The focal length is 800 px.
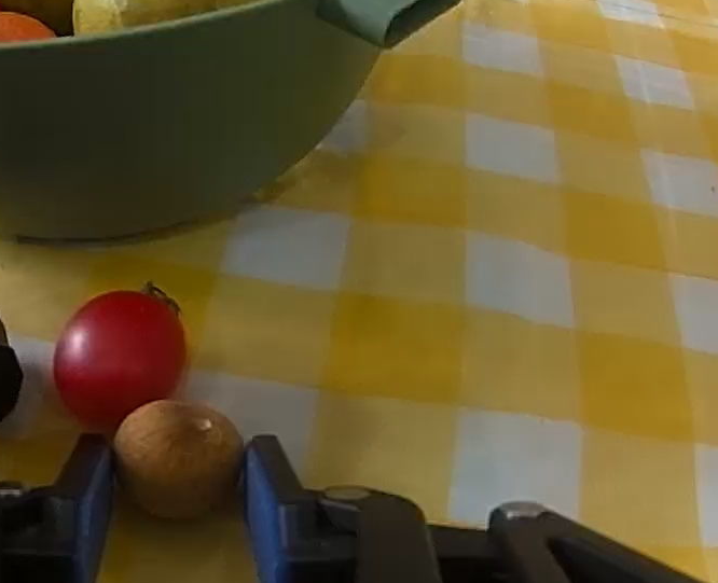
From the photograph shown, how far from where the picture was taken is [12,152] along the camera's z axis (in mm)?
153

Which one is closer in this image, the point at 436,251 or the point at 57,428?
the point at 57,428

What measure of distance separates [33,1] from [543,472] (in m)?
0.207

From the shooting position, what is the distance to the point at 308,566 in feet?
0.317

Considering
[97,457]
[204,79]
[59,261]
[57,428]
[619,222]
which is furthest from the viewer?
[619,222]

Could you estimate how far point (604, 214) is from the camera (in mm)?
236

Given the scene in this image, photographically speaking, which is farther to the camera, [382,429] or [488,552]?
[382,429]

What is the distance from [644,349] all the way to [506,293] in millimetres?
40

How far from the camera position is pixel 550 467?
0.179 m

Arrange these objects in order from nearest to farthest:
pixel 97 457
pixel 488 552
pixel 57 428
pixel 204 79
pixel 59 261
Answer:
pixel 488 552 → pixel 97 457 → pixel 204 79 → pixel 57 428 → pixel 59 261

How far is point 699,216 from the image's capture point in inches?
9.52

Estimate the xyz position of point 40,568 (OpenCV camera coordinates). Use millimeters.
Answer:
(-37, 34, 88)

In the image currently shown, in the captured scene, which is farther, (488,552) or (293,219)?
(293,219)

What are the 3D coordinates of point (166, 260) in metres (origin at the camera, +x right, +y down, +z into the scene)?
(-0.050, -0.008, 0.206)

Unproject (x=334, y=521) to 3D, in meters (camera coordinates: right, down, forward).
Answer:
(-0.002, 0.030, 0.104)

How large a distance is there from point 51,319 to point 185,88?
74 millimetres

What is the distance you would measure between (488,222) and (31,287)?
0.126 meters

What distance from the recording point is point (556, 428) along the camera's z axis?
0.186 m

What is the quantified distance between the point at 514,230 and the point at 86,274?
0.388 feet

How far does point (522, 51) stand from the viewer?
28.9 cm

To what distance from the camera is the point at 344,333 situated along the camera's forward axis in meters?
0.197

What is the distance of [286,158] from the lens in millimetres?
197

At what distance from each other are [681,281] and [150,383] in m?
0.152
